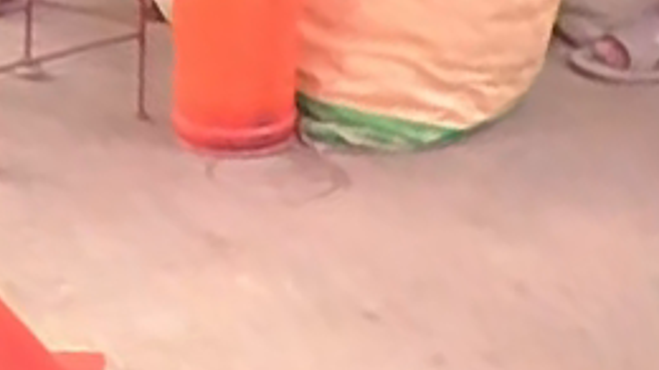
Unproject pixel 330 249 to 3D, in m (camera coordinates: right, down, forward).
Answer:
(0.001, 0.069, 1.505)

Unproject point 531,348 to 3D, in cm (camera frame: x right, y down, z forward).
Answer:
(19.6, 15.9, 137.4)

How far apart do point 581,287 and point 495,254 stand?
0.340 ft

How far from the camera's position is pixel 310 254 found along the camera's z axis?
4.901 ft

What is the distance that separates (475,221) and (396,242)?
12.4 cm

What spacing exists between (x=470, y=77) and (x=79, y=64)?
1.616ft

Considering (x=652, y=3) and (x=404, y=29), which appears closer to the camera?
(x=404, y=29)

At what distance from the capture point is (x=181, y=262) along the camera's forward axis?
1441mm

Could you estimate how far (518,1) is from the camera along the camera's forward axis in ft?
5.494

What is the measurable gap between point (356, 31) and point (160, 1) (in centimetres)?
45.3

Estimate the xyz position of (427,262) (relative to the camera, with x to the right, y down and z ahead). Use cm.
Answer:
(10.5, 8.3, 151.5)

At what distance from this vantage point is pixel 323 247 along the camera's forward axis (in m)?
1.508

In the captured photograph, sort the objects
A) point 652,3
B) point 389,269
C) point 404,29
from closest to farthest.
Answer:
1. point 389,269
2. point 404,29
3. point 652,3

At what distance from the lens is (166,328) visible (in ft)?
4.363

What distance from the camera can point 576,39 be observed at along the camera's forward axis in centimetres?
198.8

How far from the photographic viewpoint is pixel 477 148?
1.753 m

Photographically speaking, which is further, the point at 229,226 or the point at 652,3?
the point at 652,3

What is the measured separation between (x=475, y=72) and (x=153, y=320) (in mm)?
576

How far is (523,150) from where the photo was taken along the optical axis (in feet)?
5.775

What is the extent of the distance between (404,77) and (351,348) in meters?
0.487

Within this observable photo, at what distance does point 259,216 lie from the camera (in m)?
1.581

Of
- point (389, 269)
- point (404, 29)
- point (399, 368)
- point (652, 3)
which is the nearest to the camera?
point (399, 368)

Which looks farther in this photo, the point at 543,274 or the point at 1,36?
the point at 1,36
